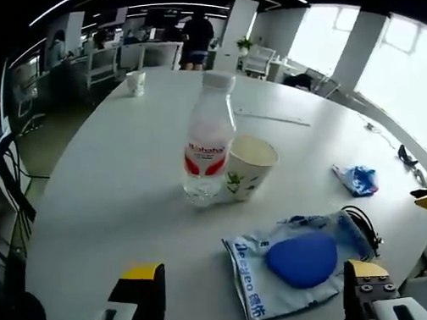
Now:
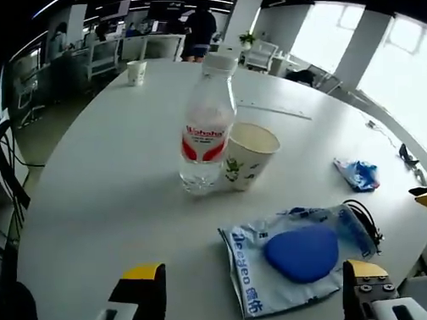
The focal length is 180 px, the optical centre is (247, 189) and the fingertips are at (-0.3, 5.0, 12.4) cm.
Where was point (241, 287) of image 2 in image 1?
[245, 293]
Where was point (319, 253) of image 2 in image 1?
[319, 259]
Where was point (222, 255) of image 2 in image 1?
[226, 264]
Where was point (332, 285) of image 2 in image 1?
[331, 289]
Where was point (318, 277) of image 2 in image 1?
[318, 282]
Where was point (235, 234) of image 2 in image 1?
[238, 244]
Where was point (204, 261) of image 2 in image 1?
[208, 271]
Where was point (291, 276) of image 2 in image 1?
[291, 282]
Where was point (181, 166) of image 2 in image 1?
[184, 179]
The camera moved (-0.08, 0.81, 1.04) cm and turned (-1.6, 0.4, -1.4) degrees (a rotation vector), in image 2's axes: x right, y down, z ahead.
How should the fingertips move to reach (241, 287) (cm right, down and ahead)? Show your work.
Same point in image 1: (245, 293)
Lens distortion: too large to triangulate
Depth by eye ≈ 16.3 cm
Right of the camera ≈ -0.6 cm
Down from the camera ≈ 9.9 cm
From the fingertips = (right, down, depth) − fingertips = (-0.6, 9.9, 16.3) − (-0.3, 5.0, 12.4) = (-0.3, 4.9, 3.9) cm
Is that point where the fingertips would close? no
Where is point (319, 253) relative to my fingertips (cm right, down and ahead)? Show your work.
Same point in image 1: (319, 259)
Lens distortion: too large to triangulate
Depth by eye ≈ 21.0 cm
Right of the camera ≈ 9.3 cm
Down from the camera ≈ 8.3 cm
From the fingertips = (right, down, depth) − fingertips = (9.3, 8.3, 21.0) − (-0.3, 5.0, 12.4) = (9.6, 3.3, 8.6) cm
Is that point where the fingertips would close? no
